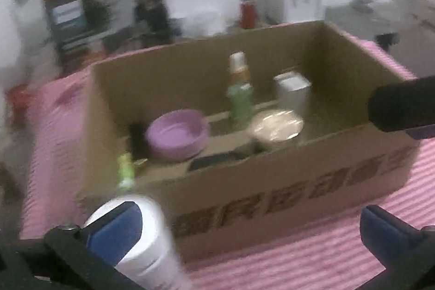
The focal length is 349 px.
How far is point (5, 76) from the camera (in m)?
1.213
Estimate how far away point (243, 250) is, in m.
0.294
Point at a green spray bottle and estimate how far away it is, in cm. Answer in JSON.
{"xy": [239, 94], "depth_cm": 39.9}
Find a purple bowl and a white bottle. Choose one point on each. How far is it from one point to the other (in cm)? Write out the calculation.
Purple bowl: at (178, 135), depth: about 41.0 cm
White bottle: at (148, 252), depth: about 18.2 cm
Gap in the image plane: about 6.7 cm
Depth gap = 41.0 - 18.2 = 22.8 cm
Straight-line distance = sqrt(gap in the image plane^2 + depth gap^2) = sqrt(6.7^2 + 22.8^2) = 23.8 cm
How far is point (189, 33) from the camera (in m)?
1.792
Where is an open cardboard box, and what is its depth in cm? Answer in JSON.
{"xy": [296, 191], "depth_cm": 27.2}
